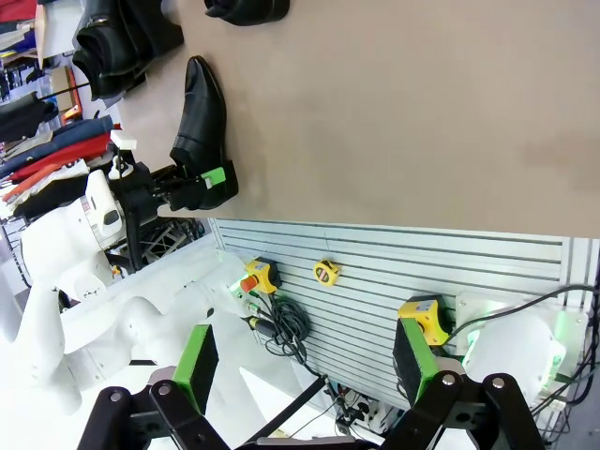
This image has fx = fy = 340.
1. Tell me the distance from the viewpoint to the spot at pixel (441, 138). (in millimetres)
About 326 millimeters
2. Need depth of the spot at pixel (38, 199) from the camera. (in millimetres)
About 1379 millimeters
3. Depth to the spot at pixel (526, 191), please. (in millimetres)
About 282 millimeters
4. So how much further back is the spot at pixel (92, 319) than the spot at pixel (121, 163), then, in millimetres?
About 1194 millimeters
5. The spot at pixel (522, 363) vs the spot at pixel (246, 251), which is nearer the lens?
The spot at pixel (522, 363)
